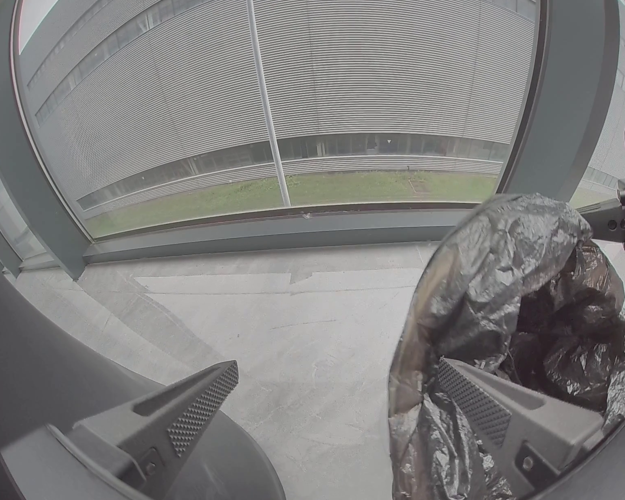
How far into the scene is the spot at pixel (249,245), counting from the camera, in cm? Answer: 48.9 centimeters
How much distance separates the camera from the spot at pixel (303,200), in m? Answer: 0.502 meters
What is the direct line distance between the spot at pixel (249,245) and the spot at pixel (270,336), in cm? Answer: 22.4 centimeters
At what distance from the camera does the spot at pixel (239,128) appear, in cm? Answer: 39.4 centimeters
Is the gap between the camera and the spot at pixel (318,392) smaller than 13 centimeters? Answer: no
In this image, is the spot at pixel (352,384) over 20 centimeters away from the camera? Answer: yes
